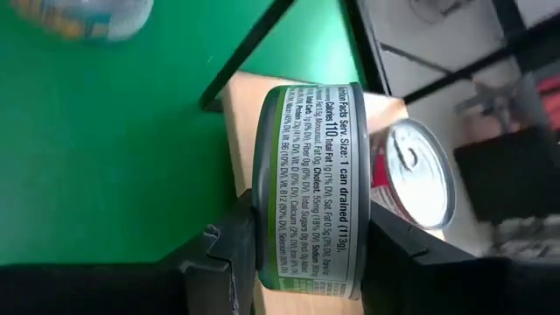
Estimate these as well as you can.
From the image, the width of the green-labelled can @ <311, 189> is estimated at 34mm.
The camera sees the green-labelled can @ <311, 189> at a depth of 82mm.
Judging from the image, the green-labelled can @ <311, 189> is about 70mm long.
